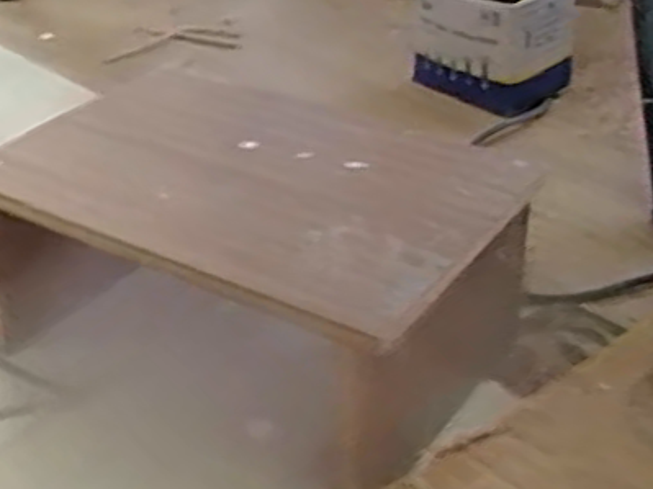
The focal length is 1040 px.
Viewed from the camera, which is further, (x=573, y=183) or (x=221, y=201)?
(x=573, y=183)

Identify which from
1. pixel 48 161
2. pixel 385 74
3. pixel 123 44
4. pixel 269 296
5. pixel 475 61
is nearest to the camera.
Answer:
pixel 269 296

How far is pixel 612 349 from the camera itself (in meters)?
0.64

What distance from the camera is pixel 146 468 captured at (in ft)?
1.89

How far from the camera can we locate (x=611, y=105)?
2.949ft

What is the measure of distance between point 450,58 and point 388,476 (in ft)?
1.57

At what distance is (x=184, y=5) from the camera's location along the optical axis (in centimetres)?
112.1

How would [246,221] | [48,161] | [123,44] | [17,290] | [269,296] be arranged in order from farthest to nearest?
[123,44] → [17,290] → [48,161] → [246,221] → [269,296]

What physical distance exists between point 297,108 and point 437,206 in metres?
0.15

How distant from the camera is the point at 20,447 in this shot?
583mm

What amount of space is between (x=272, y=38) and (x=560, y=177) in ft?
1.39

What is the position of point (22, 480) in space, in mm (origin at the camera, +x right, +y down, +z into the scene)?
(-165, 128, 566)

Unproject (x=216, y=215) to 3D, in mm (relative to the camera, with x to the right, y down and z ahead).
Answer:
(-59, -16, 559)

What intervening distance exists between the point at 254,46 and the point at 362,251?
2.098 feet

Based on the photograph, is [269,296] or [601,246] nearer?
[269,296]

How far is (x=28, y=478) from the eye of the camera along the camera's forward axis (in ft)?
1.86

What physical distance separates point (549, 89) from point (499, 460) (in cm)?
46.4

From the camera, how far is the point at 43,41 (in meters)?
1.06

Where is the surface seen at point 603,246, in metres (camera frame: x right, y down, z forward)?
(0.200, 0.001, 0.758)

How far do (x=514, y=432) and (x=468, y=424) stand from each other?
2.5 centimetres

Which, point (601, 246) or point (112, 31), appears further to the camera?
point (112, 31)

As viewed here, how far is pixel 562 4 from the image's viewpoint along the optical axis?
845mm

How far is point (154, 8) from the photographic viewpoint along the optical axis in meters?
1.15
